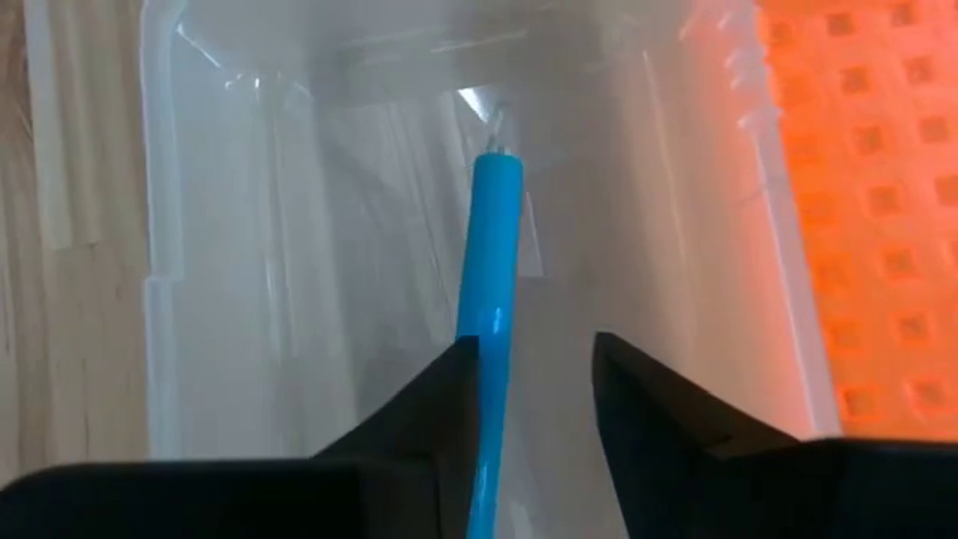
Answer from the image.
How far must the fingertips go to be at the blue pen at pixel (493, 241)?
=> About 2.8 cm.
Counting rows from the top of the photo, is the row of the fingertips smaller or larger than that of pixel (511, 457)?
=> Smaller.
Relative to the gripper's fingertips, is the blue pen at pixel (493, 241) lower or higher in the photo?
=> Higher.
